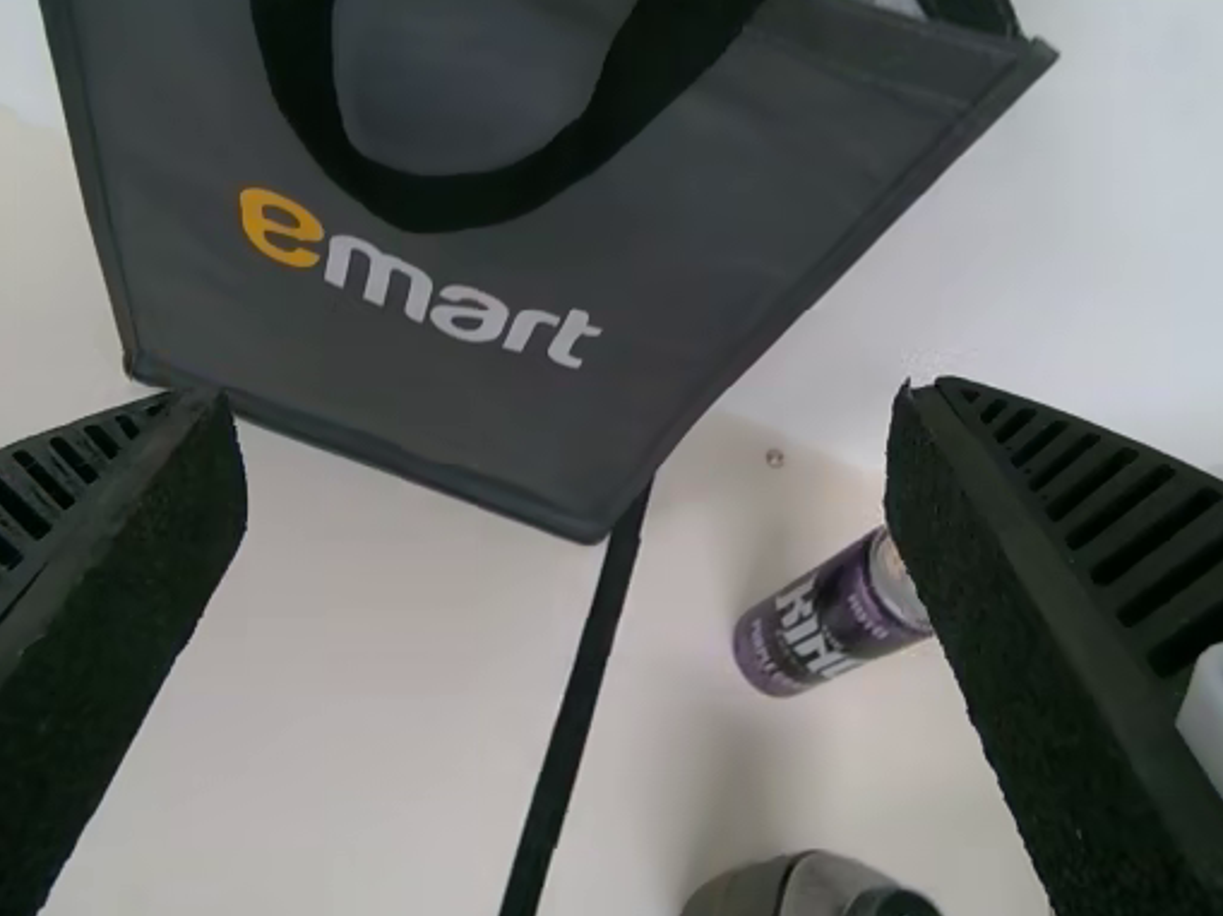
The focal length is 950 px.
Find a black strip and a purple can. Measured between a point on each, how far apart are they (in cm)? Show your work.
Black strip: at (565, 751), depth: about 50.7 cm
Purple can: at (854, 611), depth: about 46.3 cm
Difference in the image plane: about 16.9 cm
Depth difference = 50.7 - 46.3 = 4.4 cm
Distance = sqrt(difference in the image plane^2 + depth difference^2) = sqrt(16.9^2 + 4.4^2) = 17.5 cm
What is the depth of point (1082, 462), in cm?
9.2
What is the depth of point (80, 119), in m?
0.358
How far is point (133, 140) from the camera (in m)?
0.361
